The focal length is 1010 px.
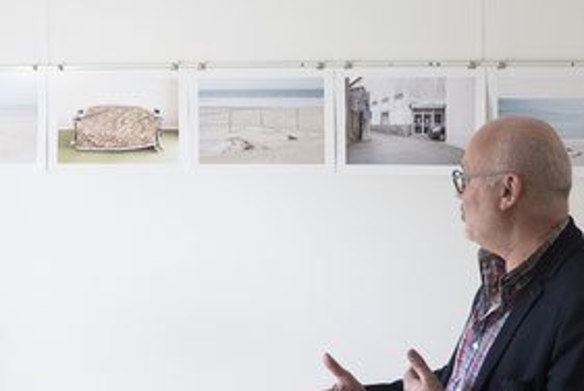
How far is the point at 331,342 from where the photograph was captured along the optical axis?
3.07m

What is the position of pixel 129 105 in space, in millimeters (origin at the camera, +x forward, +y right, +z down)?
(3150, -500, -279)

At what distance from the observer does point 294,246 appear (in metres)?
3.08

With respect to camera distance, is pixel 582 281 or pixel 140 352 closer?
pixel 582 281

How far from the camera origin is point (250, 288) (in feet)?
10.2

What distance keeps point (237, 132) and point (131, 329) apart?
27.4 inches

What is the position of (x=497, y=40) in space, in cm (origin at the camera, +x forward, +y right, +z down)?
(300, 61, -46)

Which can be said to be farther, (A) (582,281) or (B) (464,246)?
(B) (464,246)

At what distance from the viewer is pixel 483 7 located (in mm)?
3003

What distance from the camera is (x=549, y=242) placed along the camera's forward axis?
1.97 m

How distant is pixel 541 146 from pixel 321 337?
1.25 m

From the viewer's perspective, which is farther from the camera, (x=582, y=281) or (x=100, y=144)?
(x=100, y=144)

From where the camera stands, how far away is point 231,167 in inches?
122

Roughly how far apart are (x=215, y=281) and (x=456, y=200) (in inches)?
30.5

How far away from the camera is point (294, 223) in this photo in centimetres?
308

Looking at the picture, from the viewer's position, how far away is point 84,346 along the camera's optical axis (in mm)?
3170

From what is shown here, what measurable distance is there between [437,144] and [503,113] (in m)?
0.21

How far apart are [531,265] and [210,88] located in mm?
1427

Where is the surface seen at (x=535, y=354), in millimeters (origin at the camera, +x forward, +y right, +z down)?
(1824, 441, 288)

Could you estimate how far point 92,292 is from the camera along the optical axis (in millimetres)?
3167

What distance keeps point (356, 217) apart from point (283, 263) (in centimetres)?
26
